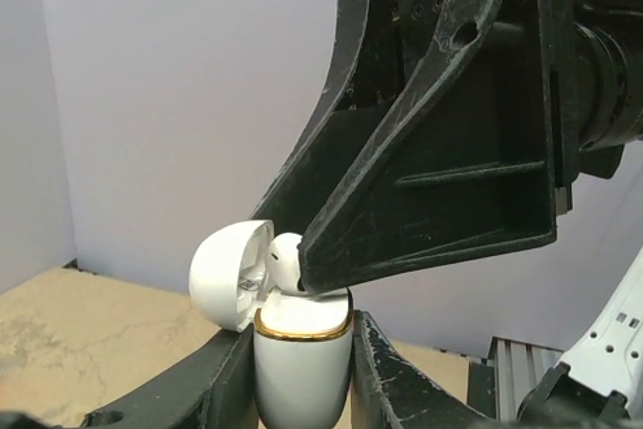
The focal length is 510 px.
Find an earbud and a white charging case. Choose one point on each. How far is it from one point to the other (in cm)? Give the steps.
Earbud: pixel (283, 255), depth ~ 12.3 cm
White charging case: pixel (302, 332), depth ~ 10.8 cm
Gap in the image plane ~ 1.7 cm
Depth gap = 12.3 - 10.8 = 1.5 cm
Distance = sqrt(gap in the image plane**2 + depth gap**2) = sqrt(1.7**2 + 1.5**2) = 2.3 cm
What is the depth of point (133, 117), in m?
0.78
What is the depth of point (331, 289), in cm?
12.5
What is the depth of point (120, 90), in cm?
77.2
